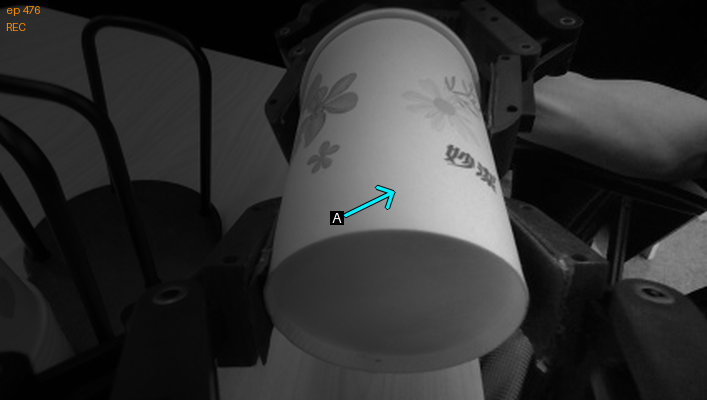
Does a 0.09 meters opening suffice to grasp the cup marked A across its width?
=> Yes
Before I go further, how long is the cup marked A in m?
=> 0.100 meters
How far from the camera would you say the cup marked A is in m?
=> 0.065 meters
